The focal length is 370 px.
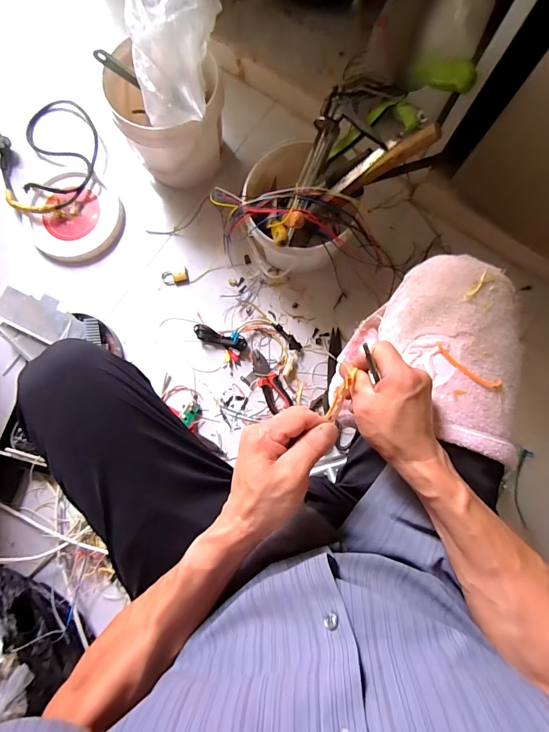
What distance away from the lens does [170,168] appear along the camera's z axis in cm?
78.3

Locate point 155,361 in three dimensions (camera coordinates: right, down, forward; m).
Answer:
(-0.269, -0.012, 0.832)

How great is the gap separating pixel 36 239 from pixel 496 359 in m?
0.966

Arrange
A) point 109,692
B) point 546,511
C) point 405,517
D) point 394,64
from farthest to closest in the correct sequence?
point 546,511 > point 394,64 > point 405,517 > point 109,692

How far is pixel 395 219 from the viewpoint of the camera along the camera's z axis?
33.85 inches

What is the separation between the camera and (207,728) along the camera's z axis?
0.213m

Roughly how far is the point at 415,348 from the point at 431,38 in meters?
0.629

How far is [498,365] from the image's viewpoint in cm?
40.4

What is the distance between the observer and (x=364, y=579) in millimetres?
323

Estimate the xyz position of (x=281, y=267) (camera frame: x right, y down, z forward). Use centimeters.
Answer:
(1.5, -23.0, 85.7)

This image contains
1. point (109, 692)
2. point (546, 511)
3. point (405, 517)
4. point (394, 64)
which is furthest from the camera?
point (546, 511)

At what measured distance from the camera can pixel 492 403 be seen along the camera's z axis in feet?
1.302

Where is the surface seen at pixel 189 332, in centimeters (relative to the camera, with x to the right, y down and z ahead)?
(-19.4, -7.9, 83.8)

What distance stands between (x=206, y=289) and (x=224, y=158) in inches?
13.13

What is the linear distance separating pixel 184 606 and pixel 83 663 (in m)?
0.107

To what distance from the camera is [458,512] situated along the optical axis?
33.0cm

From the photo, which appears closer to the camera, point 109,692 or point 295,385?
point 109,692

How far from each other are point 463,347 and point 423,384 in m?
0.093

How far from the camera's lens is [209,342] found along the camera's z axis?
833 millimetres

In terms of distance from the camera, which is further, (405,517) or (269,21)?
(269,21)

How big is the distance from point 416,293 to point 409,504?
239 millimetres

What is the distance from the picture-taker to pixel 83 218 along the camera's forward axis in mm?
873
